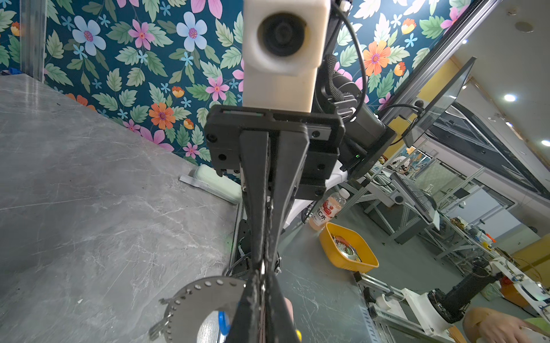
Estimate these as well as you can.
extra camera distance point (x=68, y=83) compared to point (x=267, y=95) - 478mm
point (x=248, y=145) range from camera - 125mm
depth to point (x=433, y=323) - 691mm
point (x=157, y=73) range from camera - 606mm
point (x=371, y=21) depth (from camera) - 539mm
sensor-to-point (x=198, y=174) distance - 602mm
